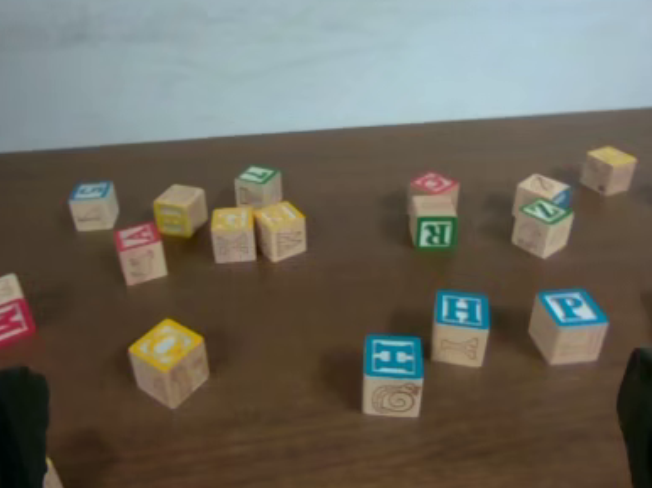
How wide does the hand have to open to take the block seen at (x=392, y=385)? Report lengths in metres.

0.030

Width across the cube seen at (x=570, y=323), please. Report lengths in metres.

0.043

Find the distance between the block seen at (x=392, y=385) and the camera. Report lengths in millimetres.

279

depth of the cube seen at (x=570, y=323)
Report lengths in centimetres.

30.9

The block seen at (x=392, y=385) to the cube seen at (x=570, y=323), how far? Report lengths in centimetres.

11.1

